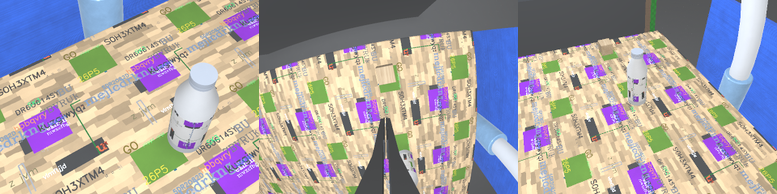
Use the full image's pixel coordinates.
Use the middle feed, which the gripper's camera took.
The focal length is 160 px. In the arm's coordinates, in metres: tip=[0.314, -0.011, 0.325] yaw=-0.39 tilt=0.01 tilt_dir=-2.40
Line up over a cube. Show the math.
Cube: at (385, 74)
Going straight down, the gripper lands at: (385, 74)
Error right in the picture ≈ 0.001 m
Error up in the picture ≈ 0.000 m
Picture right, in the arm's axes = (cos(yaw), sin(yaw)) = (cos(-0.39), sin(-0.39)) = (0.925, -0.380)
Picture up, in the arm's axes = (-sin(yaw), cos(yaw)) = (0.380, 0.925)
Move = error right × picture right + error up × picture up = 0.001 × (0.925, -0.380) + 0.000 × (0.380, 0.925) = (0.001, 0.000) m
Target = tip + move = (0.314, -0.011) + (0.001, 0.000) = (0.315, -0.011) m
Length of the move = √(0.001² + 0.000²) = 0.001 m
Lined up before moving (within 0.02 m)? 0.001 < 0.02, so yes
